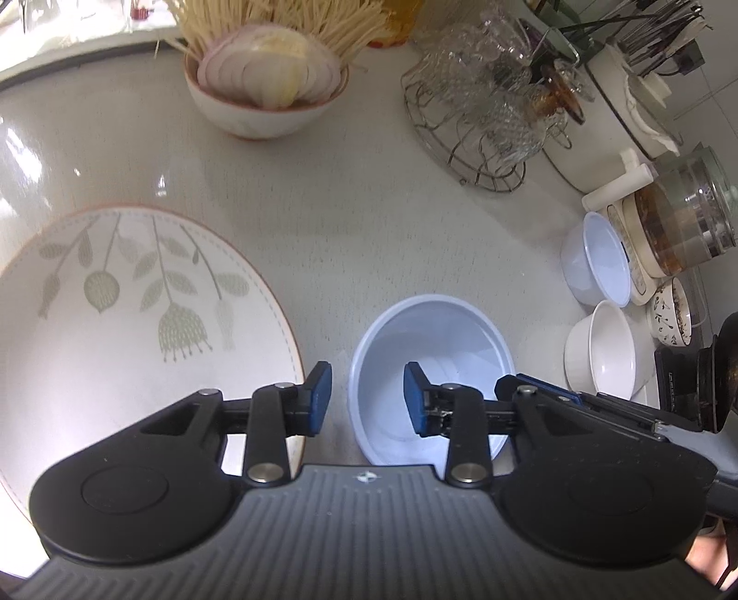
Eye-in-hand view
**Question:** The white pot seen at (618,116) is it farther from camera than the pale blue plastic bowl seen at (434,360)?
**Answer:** yes

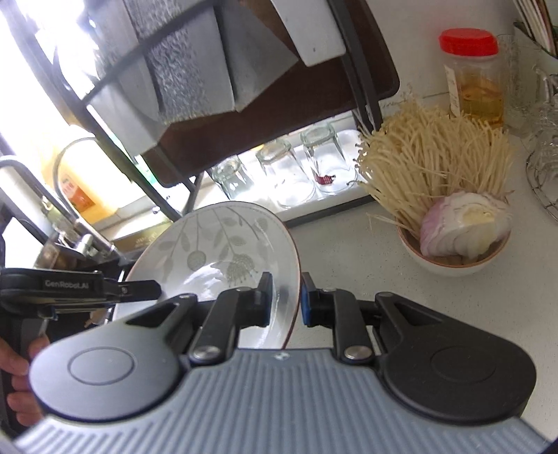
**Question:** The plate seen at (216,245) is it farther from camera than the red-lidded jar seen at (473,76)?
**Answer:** no

